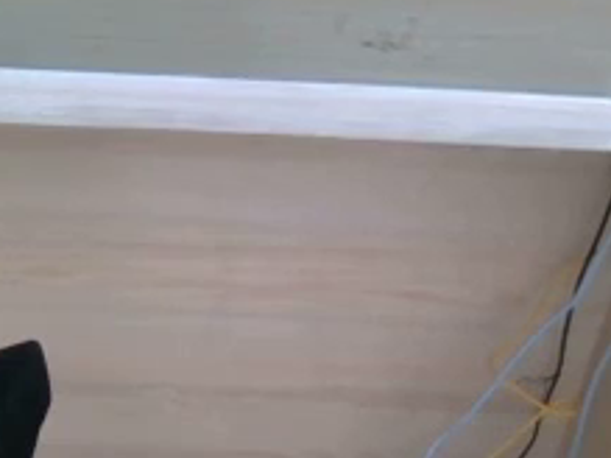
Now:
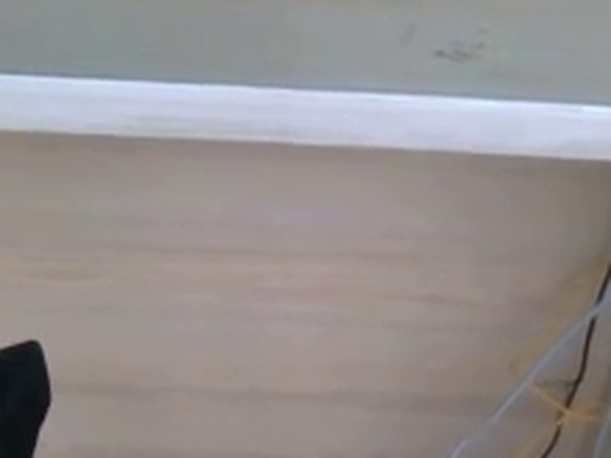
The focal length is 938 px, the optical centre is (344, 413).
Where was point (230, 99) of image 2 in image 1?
[157, 87]
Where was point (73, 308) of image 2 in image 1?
[57, 306]
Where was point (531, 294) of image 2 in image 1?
[507, 290]
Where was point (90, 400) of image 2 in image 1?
[80, 399]
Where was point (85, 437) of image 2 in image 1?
[67, 434]
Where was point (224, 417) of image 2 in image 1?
[205, 414]
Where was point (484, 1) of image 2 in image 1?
out of view
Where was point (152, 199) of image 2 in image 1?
[128, 197]
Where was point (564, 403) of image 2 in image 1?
[543, 399]
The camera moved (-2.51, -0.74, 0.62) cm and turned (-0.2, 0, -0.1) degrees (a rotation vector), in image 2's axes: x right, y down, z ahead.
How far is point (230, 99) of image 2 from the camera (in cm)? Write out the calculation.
Match in image 1: (157, 87)
Lens distortion: small
Without the rotation = (157, 87) rotated by (0.2, 0, 0.1) degrees = (157, 83)
Parallax in x = 157 − 230 = -73 px
Pixels from centre = 157 − 344 = -187 px
Depth = (focal length × move right − pixels from centre × move ahead) ÷ parallax = (938 × (-2.51) − (-187) × 0.62) ÷ (-73) = (-2354.38 − (-115.94)) ÷ (-73) = -2238.44 ÷ (-73) = 30.7 cm
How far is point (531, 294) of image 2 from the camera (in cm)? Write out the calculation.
Match in image 1: (507, 290)
Lens distortion: small
Without the rotation = (507, 290) rotated by (0.2, 0, 0.1) degrees = (507, 287)
Parallax in x = 507 − 531 = -24 px
Pixels from centre = 507 − 344 = 163 px
Depth = (focal length × move right − pixels from centre × move ahead) ÷ parallax = (938 × (-2.51) − 163 × 0.62) ÷ (-24) = (-2354.38 − 101.06) ÷ (-24) = -2455.44 ÷ (-24) = 102.3 cm
